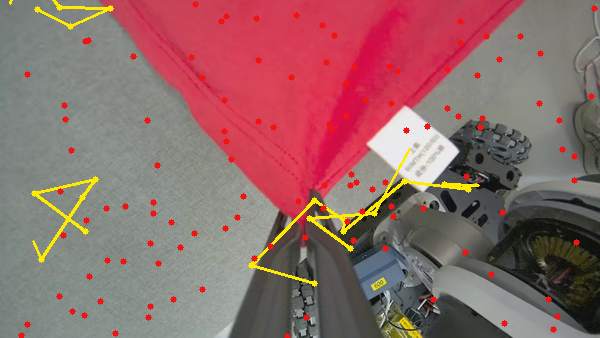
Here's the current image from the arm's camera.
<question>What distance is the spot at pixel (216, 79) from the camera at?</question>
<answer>0.168 meters.</answer>
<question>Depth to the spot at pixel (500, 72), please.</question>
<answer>0.232 meters.</answer>
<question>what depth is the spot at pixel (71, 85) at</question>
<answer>0.171 meters.</answer>
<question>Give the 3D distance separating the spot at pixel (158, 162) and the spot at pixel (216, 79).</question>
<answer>0.080 meters.</answer>
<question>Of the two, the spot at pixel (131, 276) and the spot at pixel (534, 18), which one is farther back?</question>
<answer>The spot at pixel (534, 18).</answer>
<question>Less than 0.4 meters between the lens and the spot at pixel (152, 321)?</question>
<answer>Yes.</answer>
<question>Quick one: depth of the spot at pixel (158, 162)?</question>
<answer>0.185 meters.</answer>
